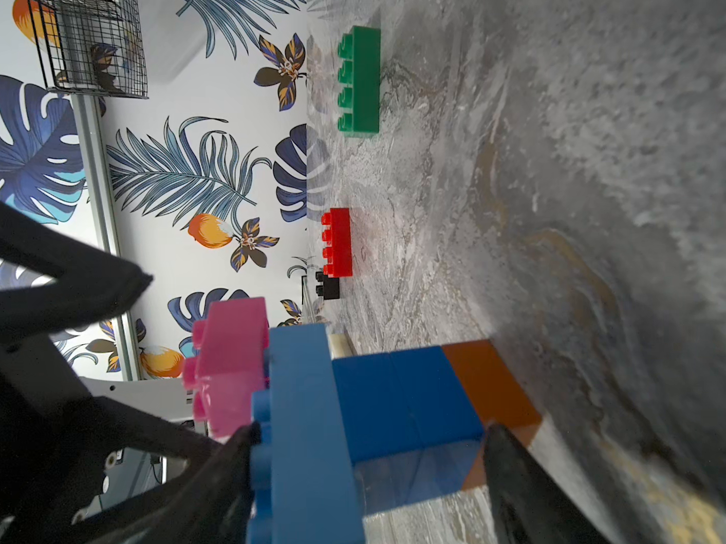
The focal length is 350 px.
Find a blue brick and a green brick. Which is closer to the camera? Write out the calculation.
Blue brick: at (380, 428), depth ≈ 9.2 cm
Green brick: at (360, 43), depth ≈ 23.0 cm
Compare the depths: 9.2 < 23.0
Answer: blue brick
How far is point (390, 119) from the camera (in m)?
0.217
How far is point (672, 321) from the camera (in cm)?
6.7
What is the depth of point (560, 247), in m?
0.092
